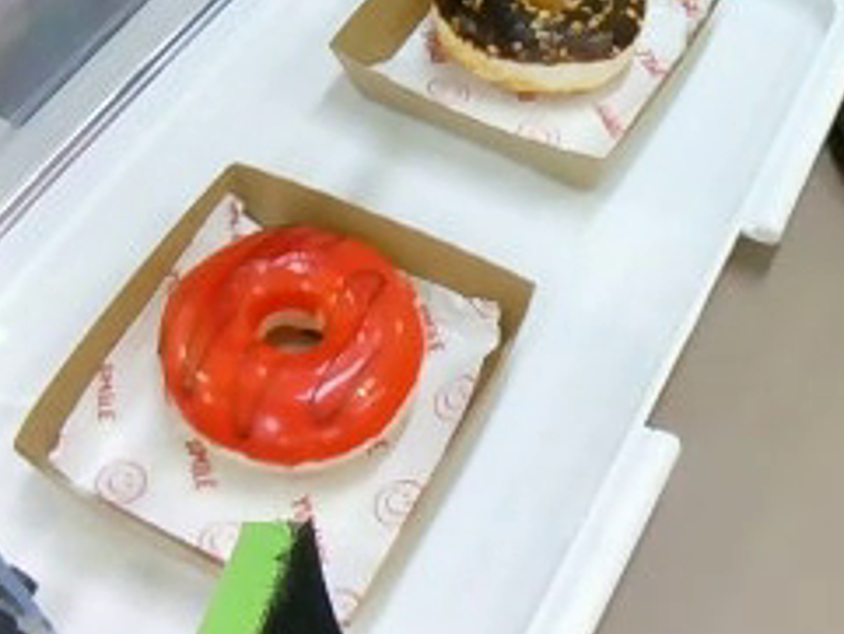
Operator: check: width of the red-glazed donut < 6 inches? Answer in JSON.
Robot: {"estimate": true}
Operator: Estimate the distance from the camera to the red-glazed donut. Report lengths in inches. Roughly is fine. Answer in JSON.
Robot: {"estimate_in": 16}
